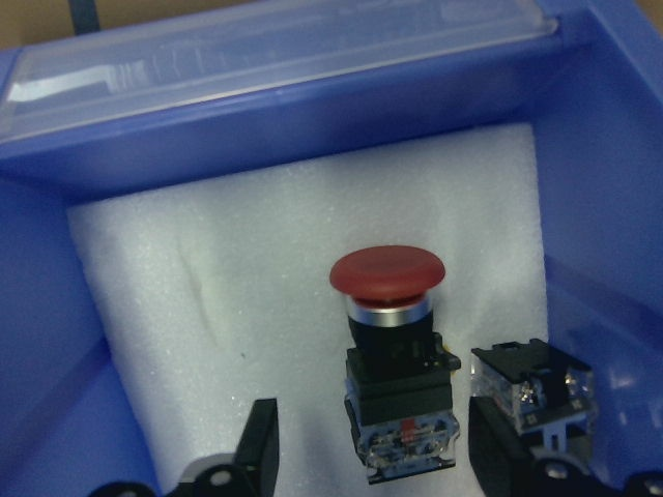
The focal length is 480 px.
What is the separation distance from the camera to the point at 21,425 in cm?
13.1

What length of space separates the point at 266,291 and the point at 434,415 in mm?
73

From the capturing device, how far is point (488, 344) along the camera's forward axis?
0.623 feet

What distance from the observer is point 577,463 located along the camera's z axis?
4.29 inches

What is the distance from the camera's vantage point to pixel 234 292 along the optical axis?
0.583ft

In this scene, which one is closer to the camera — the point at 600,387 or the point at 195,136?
the point at 195,136

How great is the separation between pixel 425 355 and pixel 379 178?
0.207 feet

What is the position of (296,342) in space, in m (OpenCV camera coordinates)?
(-0.014, 0.035, 0.184)

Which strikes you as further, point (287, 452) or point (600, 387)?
point (287, 452)

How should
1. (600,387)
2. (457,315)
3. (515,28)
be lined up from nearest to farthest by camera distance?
(515,28), (600,387), (457,315)

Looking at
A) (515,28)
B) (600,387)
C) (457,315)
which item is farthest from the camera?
(457,315)

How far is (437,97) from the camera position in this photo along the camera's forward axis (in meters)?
0.144

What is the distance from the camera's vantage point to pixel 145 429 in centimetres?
18.9

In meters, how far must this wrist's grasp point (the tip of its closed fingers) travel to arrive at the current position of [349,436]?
0.041

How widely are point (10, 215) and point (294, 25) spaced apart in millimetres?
99

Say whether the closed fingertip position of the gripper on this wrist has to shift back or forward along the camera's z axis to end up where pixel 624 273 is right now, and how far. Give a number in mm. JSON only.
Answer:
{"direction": "back", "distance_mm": 24}

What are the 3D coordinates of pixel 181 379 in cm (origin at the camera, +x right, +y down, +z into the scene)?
(-5.9, 5.0, 18.5)

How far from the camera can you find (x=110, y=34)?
0.139 metres

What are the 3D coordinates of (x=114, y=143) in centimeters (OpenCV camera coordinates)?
(-6.1, -3.0, 13.3)

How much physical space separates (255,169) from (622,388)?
13.8 cm

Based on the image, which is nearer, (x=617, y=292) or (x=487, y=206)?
(x=617, y=292)

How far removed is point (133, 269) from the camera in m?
0.174

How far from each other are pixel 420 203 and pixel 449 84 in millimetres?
47

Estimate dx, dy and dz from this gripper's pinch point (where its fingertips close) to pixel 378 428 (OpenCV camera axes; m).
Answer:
(0.003, 0.003, 0.002)

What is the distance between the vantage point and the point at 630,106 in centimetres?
11.9

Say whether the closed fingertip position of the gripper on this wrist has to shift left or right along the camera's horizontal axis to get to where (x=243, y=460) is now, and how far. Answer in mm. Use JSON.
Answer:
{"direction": "left", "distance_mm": 35}

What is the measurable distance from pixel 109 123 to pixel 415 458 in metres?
0.143
